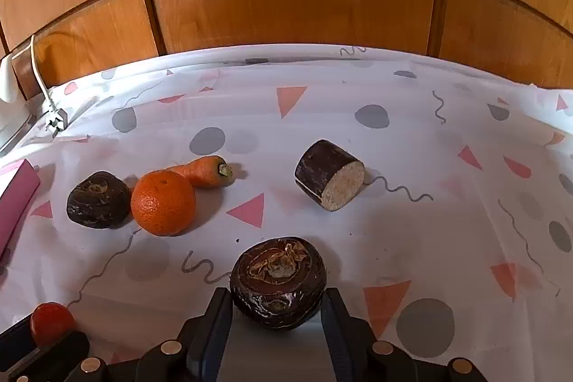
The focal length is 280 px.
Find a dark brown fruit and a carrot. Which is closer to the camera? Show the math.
Dark brown fruit: at (278, 279), depth: about 11.5 cm
Carrot: at (210, 172), depth: about 17.1 cm
Compare the depths: 11.5 < 17.1
Answer: dark brown fruit
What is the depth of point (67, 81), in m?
0.350
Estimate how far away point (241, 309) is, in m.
0.117
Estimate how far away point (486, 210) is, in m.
0.154
